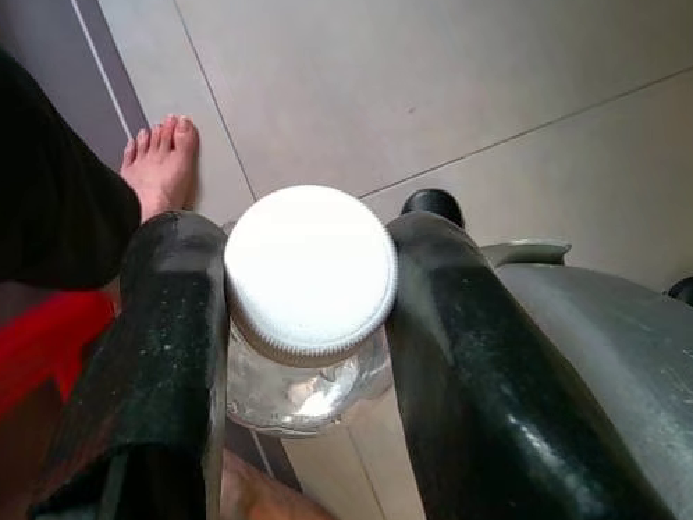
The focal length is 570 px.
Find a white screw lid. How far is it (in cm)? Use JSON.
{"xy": [311, 255], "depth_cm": 8.6}
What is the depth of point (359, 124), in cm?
65.9
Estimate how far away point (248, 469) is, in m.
0.70
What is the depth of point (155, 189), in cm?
67.2
